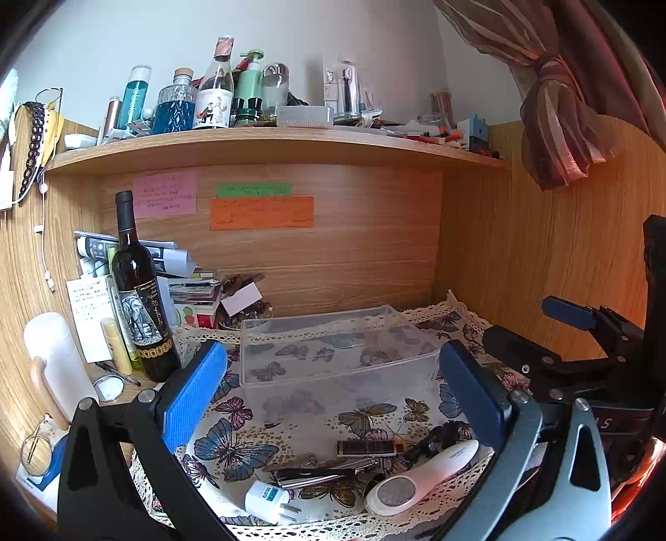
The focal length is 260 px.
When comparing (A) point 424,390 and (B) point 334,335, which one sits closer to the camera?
(A) point 424,390

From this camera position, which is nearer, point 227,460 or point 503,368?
point 227,460

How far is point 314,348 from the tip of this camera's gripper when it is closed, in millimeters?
327

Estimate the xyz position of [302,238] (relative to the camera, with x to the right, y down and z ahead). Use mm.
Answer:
(-63, -63, 515)

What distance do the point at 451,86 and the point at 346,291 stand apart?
0.62 metres

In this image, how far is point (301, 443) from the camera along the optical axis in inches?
9.42

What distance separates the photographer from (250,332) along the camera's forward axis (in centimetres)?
41.5

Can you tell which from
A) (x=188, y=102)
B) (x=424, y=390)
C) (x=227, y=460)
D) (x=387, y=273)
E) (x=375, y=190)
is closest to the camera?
(x=227, y=460)

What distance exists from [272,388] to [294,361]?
5.96 inches

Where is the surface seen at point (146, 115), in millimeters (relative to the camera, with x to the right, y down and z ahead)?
(-327, -269, 295)

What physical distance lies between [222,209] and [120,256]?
0.23 meters

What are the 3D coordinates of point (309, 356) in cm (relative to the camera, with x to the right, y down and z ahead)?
(-4.1, 14.8, 41.5)

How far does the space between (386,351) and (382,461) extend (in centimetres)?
22.9

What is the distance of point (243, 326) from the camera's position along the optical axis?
1.183ft

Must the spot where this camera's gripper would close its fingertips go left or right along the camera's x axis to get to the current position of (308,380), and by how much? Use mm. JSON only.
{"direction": "left", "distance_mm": 26}

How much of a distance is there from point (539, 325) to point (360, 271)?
1.286 ft

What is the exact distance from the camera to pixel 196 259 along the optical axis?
463 millimetres

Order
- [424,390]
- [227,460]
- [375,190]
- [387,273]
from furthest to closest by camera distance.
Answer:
1. [387,273]
2. [375,190]
3. [424,390]
4. [227,460]

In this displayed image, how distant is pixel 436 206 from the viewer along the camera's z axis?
57.6cm

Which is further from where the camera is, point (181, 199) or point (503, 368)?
point (181, 199)

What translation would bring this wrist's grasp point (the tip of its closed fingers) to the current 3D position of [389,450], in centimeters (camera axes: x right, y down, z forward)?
(6.1, 16.3, 9.2)

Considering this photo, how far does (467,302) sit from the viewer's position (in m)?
0.51

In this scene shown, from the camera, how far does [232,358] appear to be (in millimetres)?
384

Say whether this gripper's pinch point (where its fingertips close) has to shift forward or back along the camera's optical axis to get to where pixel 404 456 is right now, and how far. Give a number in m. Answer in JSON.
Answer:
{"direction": "forward", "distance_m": 0.086}

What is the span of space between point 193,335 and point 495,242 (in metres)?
0.58

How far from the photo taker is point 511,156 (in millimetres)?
348

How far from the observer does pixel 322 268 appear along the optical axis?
544 millimetres
